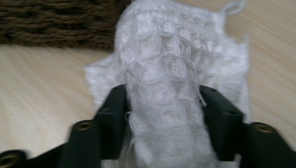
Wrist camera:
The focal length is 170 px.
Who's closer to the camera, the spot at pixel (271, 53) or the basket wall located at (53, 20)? basket wall located at (53, 20)
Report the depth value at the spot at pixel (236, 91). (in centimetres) 9.9
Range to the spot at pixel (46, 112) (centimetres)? 11.0
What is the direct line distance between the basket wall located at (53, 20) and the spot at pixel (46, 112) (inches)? 2.4
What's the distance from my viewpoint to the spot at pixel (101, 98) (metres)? 0.098
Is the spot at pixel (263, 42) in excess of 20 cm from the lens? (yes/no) no
